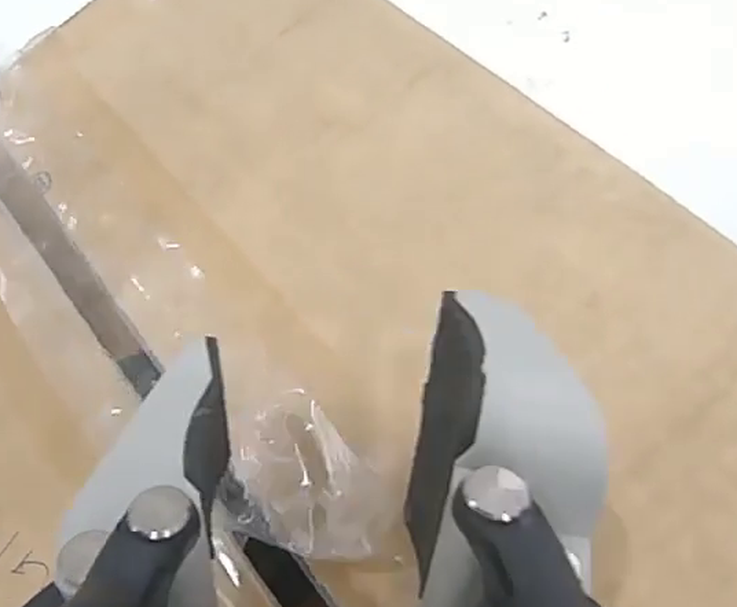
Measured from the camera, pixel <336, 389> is 159mm away.
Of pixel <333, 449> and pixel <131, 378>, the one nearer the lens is pixel <333, 449>.
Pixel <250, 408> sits 157mm from the camera.
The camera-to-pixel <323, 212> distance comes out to 181mm.
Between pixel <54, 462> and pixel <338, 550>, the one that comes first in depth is pixel <338, 550>.
